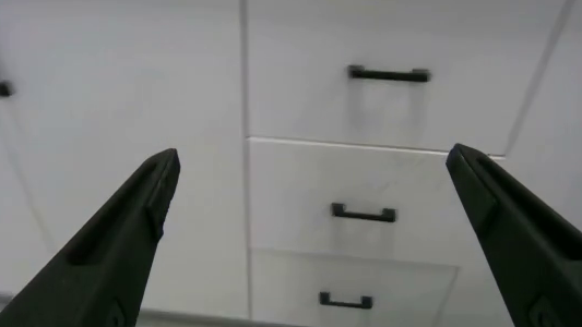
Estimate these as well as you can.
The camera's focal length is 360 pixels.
point x=370, y=180 range from camera: 54.5cm
greater camera distance (point x=166, y=276, point x=79, y=24): point x=166, y=276
point x=149, y=143 depth estimate: 54.0cm
point x=570, y=101 camera range: 47.4cm
depth to point x=334, y=247: 61.5cm
point x=373, y=9 z distance from camera: 43.6cm
